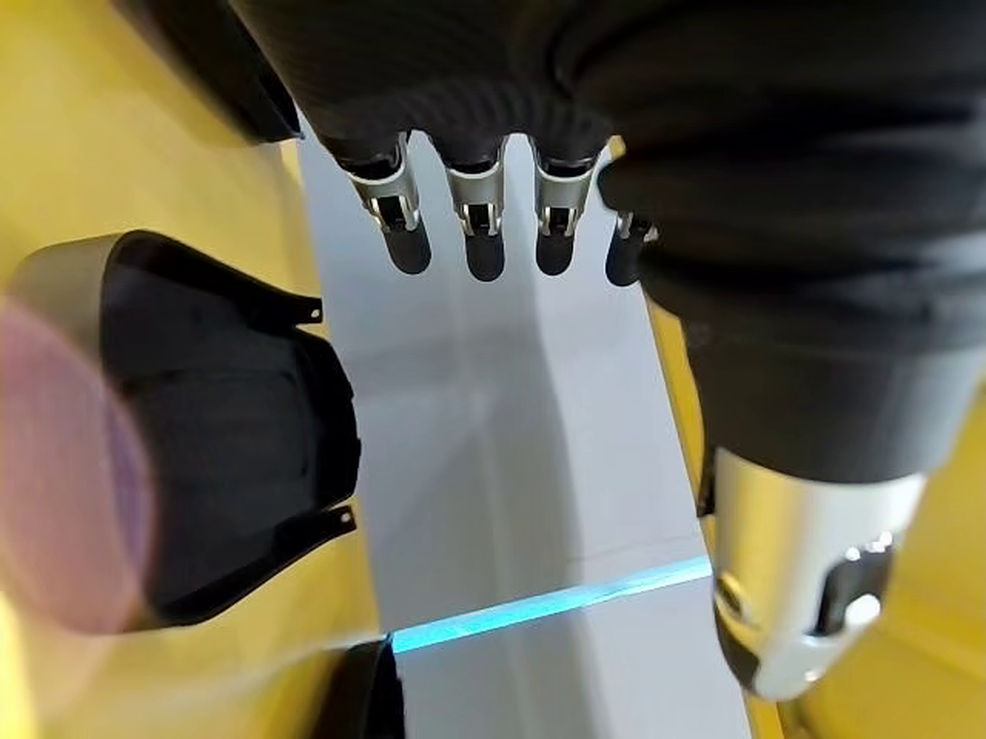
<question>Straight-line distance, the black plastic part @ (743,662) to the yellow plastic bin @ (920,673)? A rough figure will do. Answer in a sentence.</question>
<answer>I'd say 0.36m.</answer>
